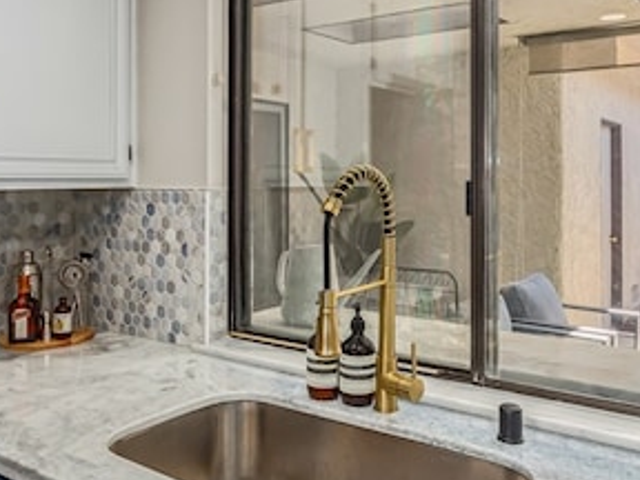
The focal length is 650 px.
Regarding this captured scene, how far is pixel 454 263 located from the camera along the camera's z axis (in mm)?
1544

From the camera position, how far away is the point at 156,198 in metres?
1.96

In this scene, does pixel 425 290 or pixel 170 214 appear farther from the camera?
pixel 170 214

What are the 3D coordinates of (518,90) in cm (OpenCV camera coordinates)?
(46, -35, 148)

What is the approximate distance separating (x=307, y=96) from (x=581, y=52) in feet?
2.37

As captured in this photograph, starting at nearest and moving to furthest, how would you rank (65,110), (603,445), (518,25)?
(603,445) < (518,25) < (65,110)

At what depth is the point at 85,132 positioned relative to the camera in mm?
1825

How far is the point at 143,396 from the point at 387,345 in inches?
22.4

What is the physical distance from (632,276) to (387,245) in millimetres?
544

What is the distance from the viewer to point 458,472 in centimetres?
124

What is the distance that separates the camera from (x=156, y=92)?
1940mm

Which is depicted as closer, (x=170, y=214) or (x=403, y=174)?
(x=403, y=174)

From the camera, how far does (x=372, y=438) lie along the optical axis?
1351 millimetres

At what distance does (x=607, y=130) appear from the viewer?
144 centimetres

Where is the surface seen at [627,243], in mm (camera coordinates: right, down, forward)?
(688, 3, 1453)

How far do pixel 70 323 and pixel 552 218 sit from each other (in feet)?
4.60

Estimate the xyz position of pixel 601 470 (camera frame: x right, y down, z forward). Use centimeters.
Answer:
(48, 39, 114)

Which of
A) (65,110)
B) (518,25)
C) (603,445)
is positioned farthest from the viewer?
(65,110)

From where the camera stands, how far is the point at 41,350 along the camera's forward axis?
1886 mm

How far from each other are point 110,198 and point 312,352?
37.6 inches

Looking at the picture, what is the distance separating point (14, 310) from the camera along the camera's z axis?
1921 millimetres

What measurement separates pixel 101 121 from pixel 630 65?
54.9 inches

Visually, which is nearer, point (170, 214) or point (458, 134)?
point (458, 134)
